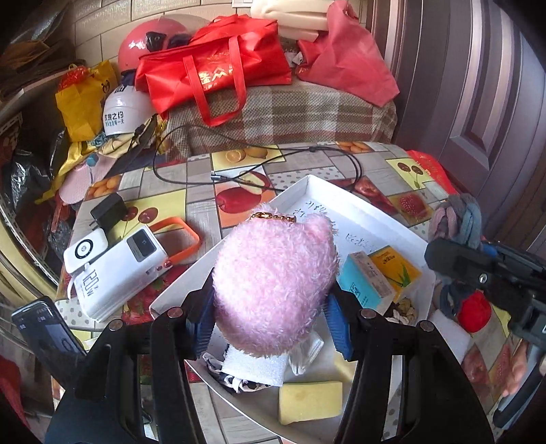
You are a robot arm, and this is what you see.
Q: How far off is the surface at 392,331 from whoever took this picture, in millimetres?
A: Around 62 millimetres.
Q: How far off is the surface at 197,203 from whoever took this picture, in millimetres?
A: Around 348 millimetres.
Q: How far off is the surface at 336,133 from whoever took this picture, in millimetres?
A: Around 586 millimetres.
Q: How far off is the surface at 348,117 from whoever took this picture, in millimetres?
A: Around 547 millimetres.
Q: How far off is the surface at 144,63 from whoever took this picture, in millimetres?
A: Around 344 millimetres.
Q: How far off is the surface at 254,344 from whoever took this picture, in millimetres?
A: Around 87 millimetres.
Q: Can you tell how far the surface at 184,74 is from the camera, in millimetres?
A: Around 382 millimetres.
